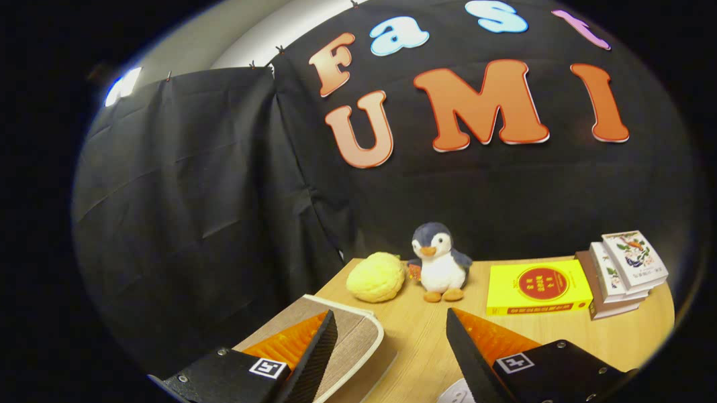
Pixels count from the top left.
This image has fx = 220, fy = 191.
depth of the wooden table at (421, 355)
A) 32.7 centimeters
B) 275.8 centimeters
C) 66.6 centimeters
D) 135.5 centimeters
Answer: A
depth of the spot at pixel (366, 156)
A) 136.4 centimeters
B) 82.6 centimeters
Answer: B
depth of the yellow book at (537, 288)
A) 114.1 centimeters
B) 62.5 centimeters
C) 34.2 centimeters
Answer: C
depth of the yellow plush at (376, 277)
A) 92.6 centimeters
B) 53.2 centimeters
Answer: B
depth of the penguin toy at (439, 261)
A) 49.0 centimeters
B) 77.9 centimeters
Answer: A
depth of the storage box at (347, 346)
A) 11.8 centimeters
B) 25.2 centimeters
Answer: B
